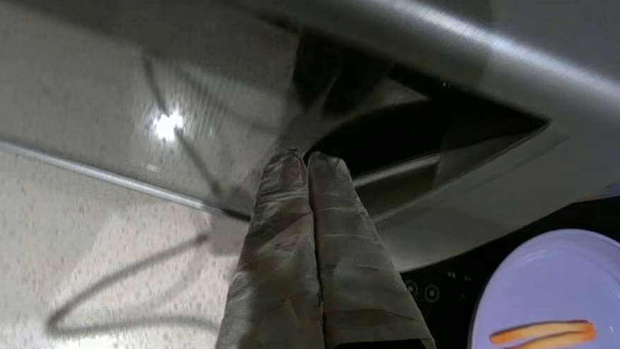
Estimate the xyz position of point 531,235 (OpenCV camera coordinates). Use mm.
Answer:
(185, 52, 403)

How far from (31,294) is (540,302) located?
0.395 metres

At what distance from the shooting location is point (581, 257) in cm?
40.2

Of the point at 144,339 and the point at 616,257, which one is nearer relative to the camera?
the point at 144,339

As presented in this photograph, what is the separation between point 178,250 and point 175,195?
0.131ft

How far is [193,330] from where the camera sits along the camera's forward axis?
31.5 centimetres

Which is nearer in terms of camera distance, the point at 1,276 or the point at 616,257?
the point at 1,276

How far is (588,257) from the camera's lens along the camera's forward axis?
0.403 meters

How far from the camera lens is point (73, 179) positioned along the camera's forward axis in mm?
310

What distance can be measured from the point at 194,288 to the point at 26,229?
4.86 inches

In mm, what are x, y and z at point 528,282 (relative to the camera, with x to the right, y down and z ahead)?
(179, 90, 395)

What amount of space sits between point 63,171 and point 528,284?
37.8 cm

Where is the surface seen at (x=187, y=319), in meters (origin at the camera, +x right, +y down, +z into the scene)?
(-0.088, 0.104, 0.315)

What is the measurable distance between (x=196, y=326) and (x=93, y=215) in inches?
4.25

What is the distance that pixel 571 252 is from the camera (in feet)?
1.309

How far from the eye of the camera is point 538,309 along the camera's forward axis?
1.299ft

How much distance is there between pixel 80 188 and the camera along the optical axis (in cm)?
31.1

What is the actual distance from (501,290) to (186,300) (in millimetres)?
254

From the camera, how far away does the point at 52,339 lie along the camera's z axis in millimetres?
286

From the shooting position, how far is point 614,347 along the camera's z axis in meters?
0.406
